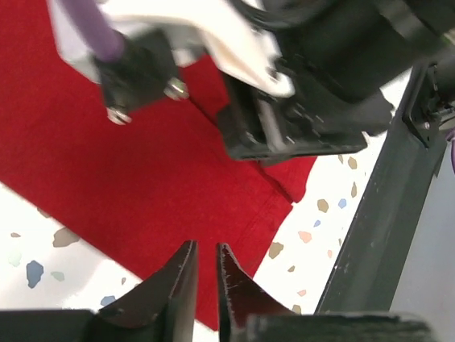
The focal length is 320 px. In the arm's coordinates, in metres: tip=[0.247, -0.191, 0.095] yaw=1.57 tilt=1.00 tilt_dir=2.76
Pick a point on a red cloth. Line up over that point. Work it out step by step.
Red cloth: at (149, 185)
Spot straight below the gripper: (147, 235)
Offset right in the image: about 0.000 m
Offset up in the image: about 0.036 m
Image right, in the arm's axes = (cos(yaw), sin(yaw)) = (cos(1.57), sin(1.57)) = (0.001, 1.000)
Image up, in the arm's axes = (-sin(yaw), cos(yaw)) = (-1.000, 0.001)
Move = offset right * image right + offset up * image up = 0.000 * (0.001, 1.000) + 0.036 * (-1.000, 0.001) = (-0.036, 0.000) m
Goal = tip + move = (0.247, -0.191) + (-0.036, 0.000) = (0.211, -0.191) m
Length of the move = sqrt((-0.036)^2 + 0.000^2) = 0.036 m
Lined up before moving (within 0.02 m)? 0.036 >= 0.02, so no
